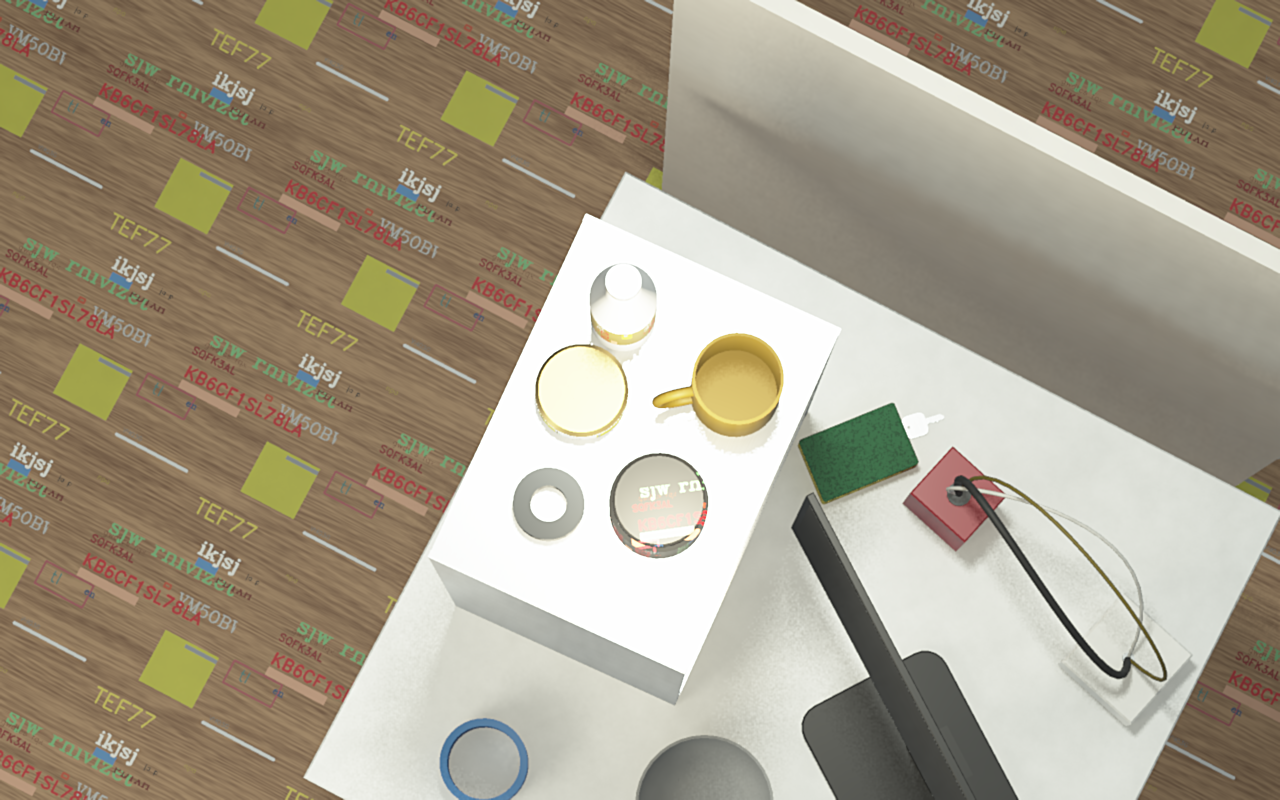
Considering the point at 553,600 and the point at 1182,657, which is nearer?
the point at 553,600

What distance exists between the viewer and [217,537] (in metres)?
5.247

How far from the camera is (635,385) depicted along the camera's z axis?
377.6cm

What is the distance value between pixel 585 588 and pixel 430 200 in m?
1.616

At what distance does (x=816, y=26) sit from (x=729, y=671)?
0.782 metres

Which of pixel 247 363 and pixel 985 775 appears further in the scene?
pixel 247 363

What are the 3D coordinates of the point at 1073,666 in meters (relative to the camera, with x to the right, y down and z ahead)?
(0.452, 0.278, 4.352)

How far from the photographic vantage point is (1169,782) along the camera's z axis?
521.8 cm

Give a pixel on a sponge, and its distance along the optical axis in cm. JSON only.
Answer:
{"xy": [858, 453], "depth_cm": 438.7}

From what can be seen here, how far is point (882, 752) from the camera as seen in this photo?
4.378 meters

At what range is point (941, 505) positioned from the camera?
4300mm

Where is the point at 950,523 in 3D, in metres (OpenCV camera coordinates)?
(0.320, 0.127, 4.298)

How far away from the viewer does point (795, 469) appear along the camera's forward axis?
4.423 metres

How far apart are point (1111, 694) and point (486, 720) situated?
2.139 ft

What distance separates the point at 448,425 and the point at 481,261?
21.3 centimetres

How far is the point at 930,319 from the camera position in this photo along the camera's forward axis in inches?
203.04

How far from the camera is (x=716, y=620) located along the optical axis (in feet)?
14.447

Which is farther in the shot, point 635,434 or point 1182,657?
point 1182,657
